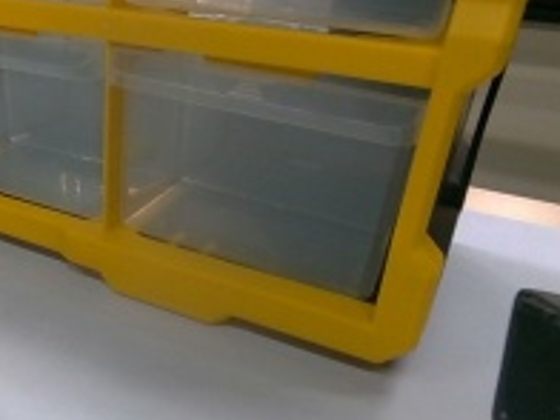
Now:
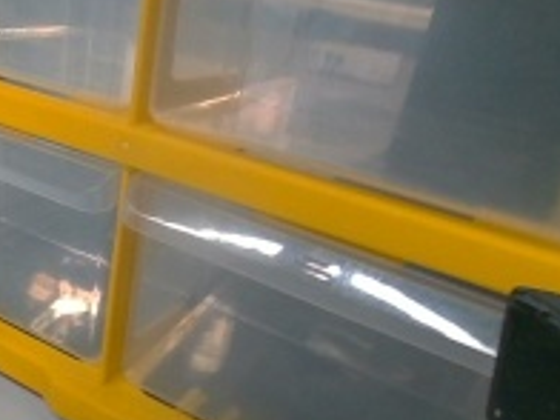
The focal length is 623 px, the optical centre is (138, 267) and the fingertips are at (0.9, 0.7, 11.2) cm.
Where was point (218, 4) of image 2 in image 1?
out of view
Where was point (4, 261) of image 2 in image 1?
[19, 165]
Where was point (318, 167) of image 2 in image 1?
[247, 18]
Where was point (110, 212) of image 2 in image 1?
[99, 79]
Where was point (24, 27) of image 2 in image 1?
out of view
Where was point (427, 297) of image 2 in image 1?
[335, 96]
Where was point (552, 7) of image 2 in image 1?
out of view
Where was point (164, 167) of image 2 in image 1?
[136, 36]
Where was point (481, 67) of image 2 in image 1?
out of view
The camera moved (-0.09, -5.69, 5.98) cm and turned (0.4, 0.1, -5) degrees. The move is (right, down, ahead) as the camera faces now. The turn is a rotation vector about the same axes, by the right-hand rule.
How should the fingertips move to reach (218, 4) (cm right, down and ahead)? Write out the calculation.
In image 1: out of view, so can't triangulate
Depth ≈ 15.6 cm
Right of the camera = (x − centre x) × depth ÷ focal length = (218 − 138) × 15.6 ÷ 623 = 2.0 cm
Down from the camera = (y − centre y) × depth ÷ focal length = (4 − 267) × 15.6 ÷ 623 = -6.6 cm
Offset = (right, down, depth) − fingertips = (2.0, -6.6, 15.6) − (0.9, 0.7, 11.2) = (1.1, -7.3, 4.4) cm
Between the fingers? no
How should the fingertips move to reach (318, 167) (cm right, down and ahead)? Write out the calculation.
In image 1: (247, 18)
Lens distortion: small
Corrected for the turn = (247, 18) rotated by (-0.4, -0.1, 5) degrees = (267, 33)
Disparity in y = 33 − 167 = -134 px
Pixels from centre = 33 − 267 = -234 px
Depth = (focal length × move down − pixels from centre × move ahead) ÷ disparity = (623 × (-5.69) − (-234) × 5.98) ÷ (-134) = (-3544.87 − (-1399.32)) ÷ (-134) = -2145.55 ÷ (-134) = 16.0 cm
Right of the camera = (x − centre x) × depth ÷ focal length = (318 − 138) × 16.0 ÷ 623 = 4.6 cm
Down from the camera = (y − centre y) × depth ÷ focal length = (167 − 267) × 16.0 ÷ 623 = -2.6 cm
Offset = (right, down, depth) − fingertips = (4.6, -2.6, 16.0) − (0.9, 0.7, 11.2) = (3.7, -3.3, 4.8) cm
Between the fingers? no
